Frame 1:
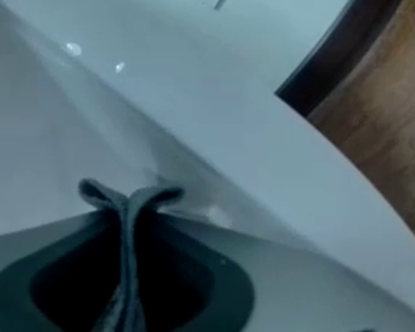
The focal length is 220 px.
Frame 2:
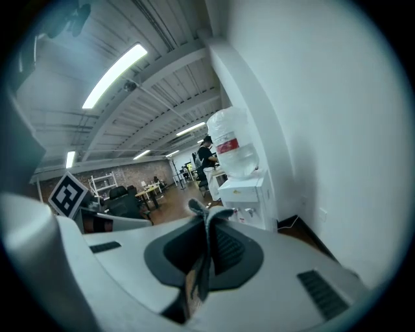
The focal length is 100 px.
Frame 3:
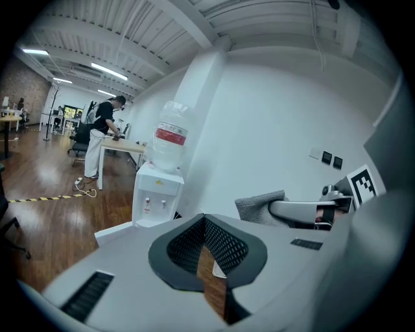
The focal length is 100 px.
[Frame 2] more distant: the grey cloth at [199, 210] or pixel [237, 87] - Pixel [237, 87].
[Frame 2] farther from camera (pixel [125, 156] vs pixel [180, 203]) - Pixel [125, 156].
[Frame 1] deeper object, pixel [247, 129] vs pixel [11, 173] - Pixel [11, 173].
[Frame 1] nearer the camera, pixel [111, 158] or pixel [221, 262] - Pixel [221, 262].
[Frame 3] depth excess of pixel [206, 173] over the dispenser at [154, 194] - 0.548 m.
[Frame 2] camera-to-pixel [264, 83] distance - 0.696 m.
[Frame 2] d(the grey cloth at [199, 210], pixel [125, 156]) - 5.597 m.
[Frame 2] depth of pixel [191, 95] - 2.499 m.
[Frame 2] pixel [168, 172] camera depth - 5.105 m.
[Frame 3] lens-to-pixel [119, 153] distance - 2.792 m.
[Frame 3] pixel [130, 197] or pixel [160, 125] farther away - Pixel [130, 197].
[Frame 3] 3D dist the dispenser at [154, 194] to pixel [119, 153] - 3.589 m.
